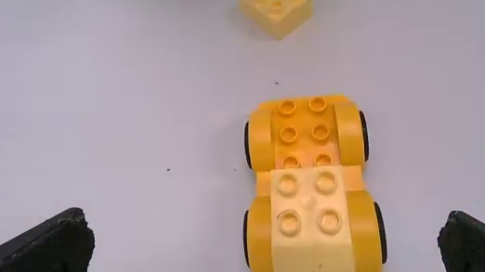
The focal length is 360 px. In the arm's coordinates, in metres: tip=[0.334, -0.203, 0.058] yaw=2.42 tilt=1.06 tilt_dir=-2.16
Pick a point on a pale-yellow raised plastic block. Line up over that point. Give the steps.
Pale-yellow raised plastic block: at (313, 255)
Spot straight below the gripper: (299, 267)
Gap right in the image: about 0.006 m
Gap up in the image: about 0.004 m
Image right, in the arm's axes = (cos(yaw), sin(yaw)) = (cos(2.42), sin(2.42)) = (-0.751, 0.661)
Image up, in the arm's axes = (-sin(yaw), cos(yaw)) = (-0.661, -0.751)
Move = gap right * image right + gap up * image up = 0.006 * (-0.751, 0.661) + 0.004 * (-0.661, -0.751) = (-0.007, 0.001) m
Goal = tip + move = (0.334, -0.203) + (-0.007, 0.001) = (0.327, -0.202) m
Length of the move = sqrt((-0.007)^2 + 0.001^2) = 0.007 m
Lined up to begin with (within 0.02 m)? 0.007 < 0.02, so yes
